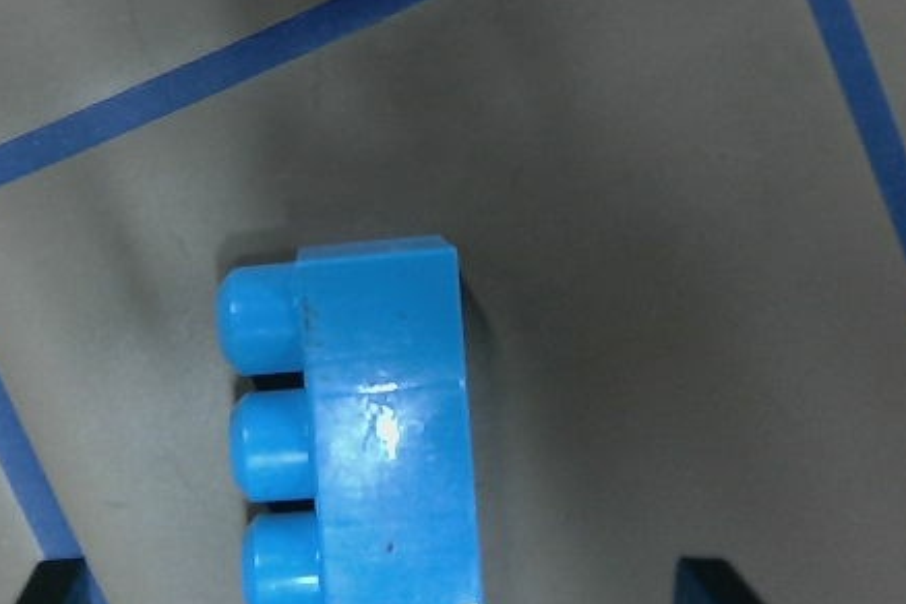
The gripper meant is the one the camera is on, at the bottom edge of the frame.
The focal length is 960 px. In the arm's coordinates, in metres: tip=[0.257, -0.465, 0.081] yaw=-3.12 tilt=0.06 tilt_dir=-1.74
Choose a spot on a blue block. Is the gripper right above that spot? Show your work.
Blue block: pixel (365, 443)
Where the gripper would land: (366, 465)
Offset right in the image: about 0.000 m
Offset up in the image: about 0.005 m
Image right, in the arm's axes = (cos(yaw), sin(yaw)) = (cos(-3.12), sin(-3.12)) = (-1.000, -0.022)
Image up, in the arm's axes = (-sin(yaw), cos(yaw)) = (0.022, -1.000)
Move = offset right * image right + offset up * image up = 0.000 * (-1.000, -0.022) + 0.005 * (0.022, -1.000) = (0.000, -0.005) m
Target = tip + move = (0.257, -0.465) + (0.000, -0.005) = (0.257, -0.470) m
Distance to move = sqrt(0.000^2 + (-0.005)^2) = 0.005 m
Lined up (within 0.02 m)? 0.005 < 0.02, so yes
